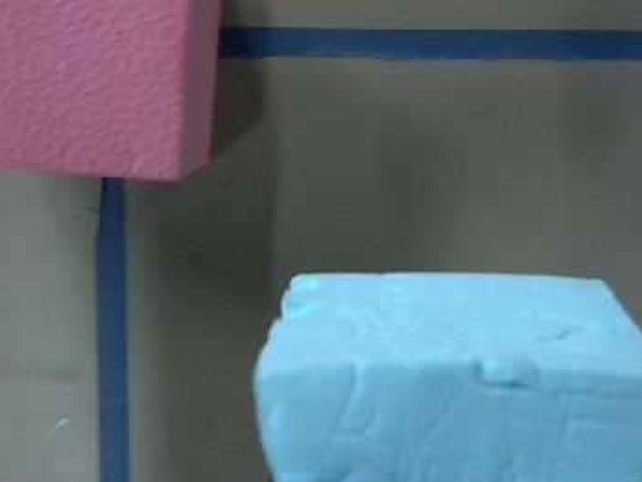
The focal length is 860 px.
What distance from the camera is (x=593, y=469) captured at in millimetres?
122

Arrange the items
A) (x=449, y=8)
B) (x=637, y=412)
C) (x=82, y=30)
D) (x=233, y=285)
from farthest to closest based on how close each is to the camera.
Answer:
(x=233, y=285) → (x=449, y=8) → (x=82, y=30) → (x=637, y=412)

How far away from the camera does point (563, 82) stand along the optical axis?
0.280 metres

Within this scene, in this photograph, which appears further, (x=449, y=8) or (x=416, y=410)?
(x=449, y=8)

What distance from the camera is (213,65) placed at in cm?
27.4

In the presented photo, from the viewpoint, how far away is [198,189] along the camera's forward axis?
29.0 centimetres

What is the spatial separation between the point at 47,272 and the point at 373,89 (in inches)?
4.87

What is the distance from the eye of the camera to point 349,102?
28.3cm

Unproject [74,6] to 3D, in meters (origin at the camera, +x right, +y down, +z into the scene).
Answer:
(-0.063, -0.061, 0.225)

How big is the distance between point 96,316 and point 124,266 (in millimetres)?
19

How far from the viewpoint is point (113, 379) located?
0.997 ft

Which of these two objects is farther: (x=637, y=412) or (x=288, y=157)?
(x=288, y=157)

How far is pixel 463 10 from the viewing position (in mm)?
275

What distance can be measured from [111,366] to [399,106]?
0.131 m

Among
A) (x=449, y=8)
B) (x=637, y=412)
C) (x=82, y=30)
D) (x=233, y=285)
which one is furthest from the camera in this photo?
(x=233, y=285)

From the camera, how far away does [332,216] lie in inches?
11.47

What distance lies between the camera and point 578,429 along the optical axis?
0.396ft

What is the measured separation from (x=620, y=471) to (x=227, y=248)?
0.190m

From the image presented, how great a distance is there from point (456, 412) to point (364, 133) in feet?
0.572

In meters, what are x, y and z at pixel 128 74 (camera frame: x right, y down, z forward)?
(-0.050, -0.044, 0.228)

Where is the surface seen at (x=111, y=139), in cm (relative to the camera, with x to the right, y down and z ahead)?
(-5.5, -2.7, 23.1)

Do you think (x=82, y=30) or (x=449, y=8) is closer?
(x=82, y=30)

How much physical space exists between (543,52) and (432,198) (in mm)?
61
